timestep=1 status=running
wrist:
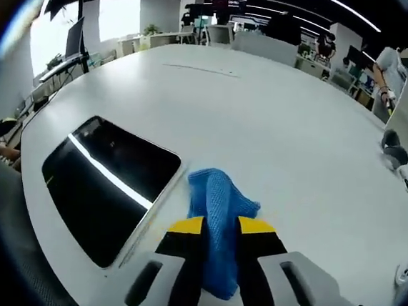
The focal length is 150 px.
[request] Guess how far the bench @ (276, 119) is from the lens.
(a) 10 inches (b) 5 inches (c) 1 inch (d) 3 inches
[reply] a
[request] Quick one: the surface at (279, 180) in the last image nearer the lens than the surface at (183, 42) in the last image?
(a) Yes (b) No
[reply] a
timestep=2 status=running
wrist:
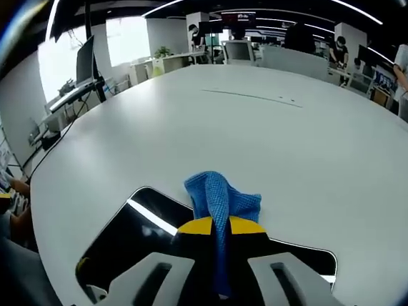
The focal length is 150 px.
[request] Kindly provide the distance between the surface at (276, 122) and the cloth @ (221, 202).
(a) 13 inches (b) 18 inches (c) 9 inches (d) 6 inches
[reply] c
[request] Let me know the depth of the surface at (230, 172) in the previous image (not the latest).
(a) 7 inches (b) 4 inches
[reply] a
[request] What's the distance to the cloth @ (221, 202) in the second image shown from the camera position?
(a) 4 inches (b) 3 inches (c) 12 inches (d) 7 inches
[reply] a
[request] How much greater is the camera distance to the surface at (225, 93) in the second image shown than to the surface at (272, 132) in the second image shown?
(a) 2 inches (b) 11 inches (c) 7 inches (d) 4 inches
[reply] c
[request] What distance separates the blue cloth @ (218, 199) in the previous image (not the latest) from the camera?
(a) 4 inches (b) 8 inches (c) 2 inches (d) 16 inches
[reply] a
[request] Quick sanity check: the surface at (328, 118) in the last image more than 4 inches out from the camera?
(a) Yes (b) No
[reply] a
